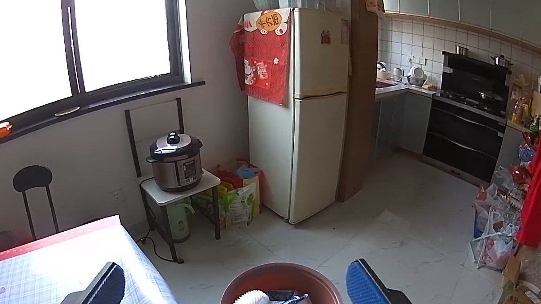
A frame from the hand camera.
To slide the pressure cooker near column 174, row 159 away from the centre of the photo, which side of it should I push, left or right?
A: left B: right
Answer: B: right
Pushing the pressure cooker from its right side in the image, would it travel toward the edge or the middle of the photo?
A: the middle B: the edge
Answer: B: the edge
